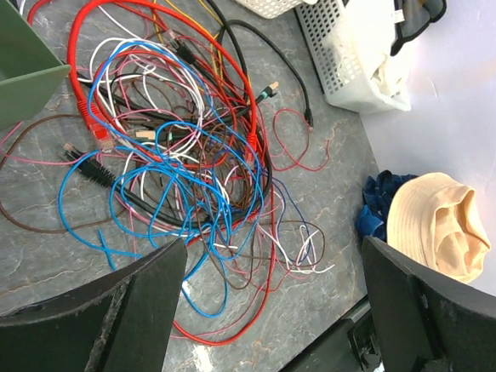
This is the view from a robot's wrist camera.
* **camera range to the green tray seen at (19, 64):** 22.4 centimeters
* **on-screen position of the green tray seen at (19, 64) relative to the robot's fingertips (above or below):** above
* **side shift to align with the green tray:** 17.3 centimeters left
